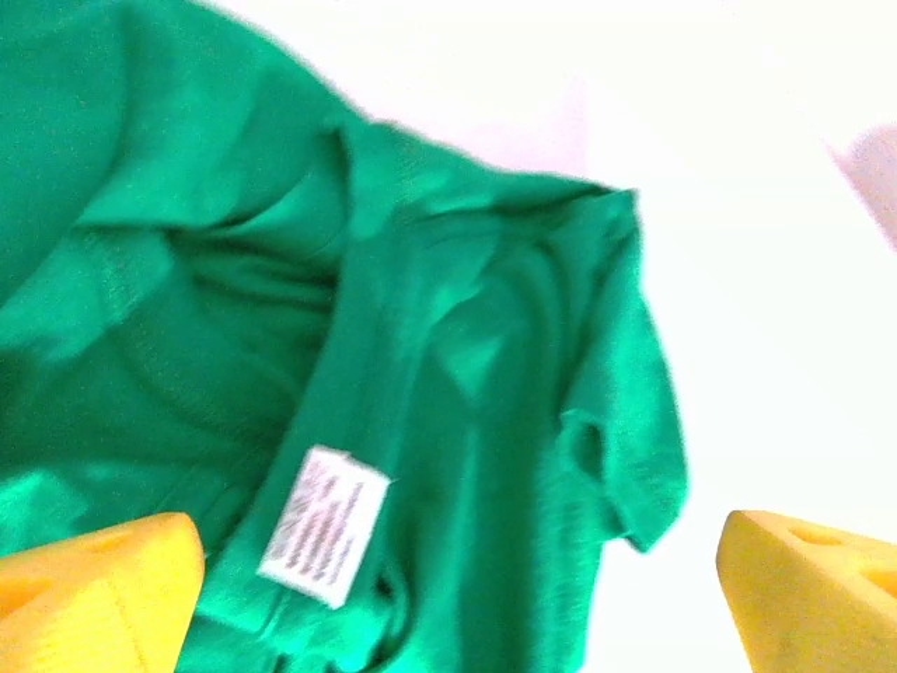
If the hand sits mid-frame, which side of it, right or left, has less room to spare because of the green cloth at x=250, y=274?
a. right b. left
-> b.
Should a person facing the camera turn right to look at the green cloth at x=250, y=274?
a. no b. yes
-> b.
